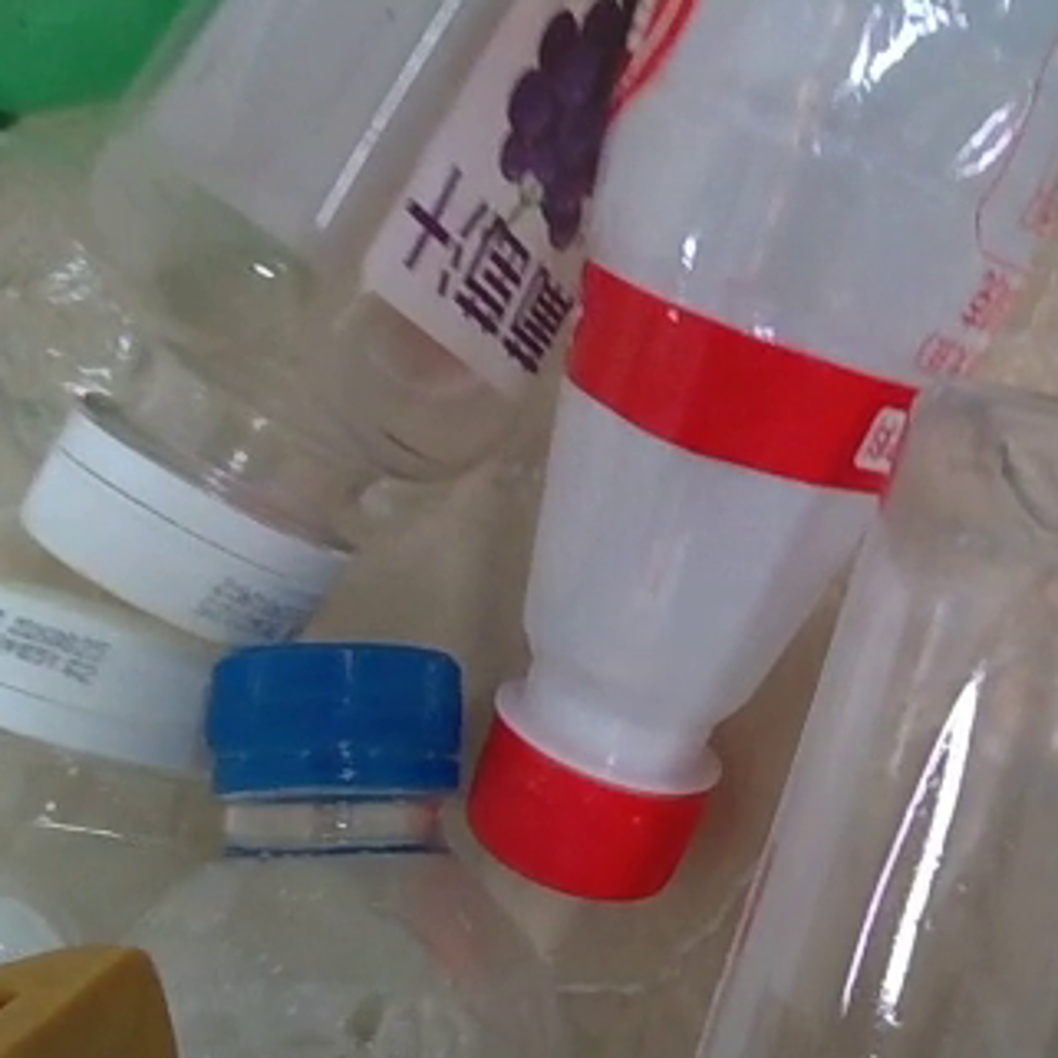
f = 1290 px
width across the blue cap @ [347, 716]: 0.017 metres
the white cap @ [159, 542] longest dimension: 0.038 metres
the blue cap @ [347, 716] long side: 0.031 metres
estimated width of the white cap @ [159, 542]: 0.016 metres
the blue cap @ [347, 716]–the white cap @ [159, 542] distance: 0.031 metres
